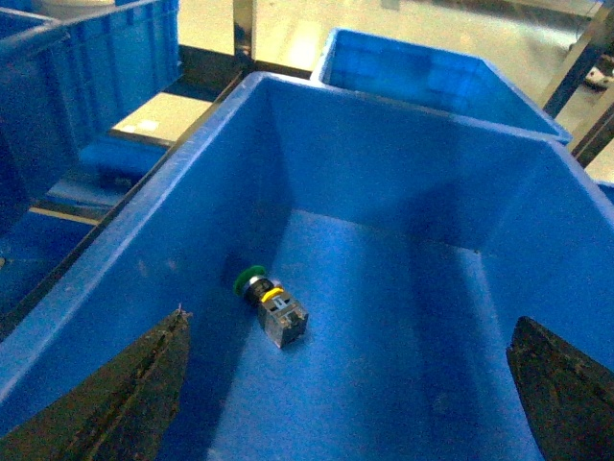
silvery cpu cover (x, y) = can't see any silvery cpu cover
lens-to-spot at (235, 356) distance = 345 millimetres
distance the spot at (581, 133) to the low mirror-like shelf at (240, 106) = not in this picture
blue bin position in the image = (145, 249)
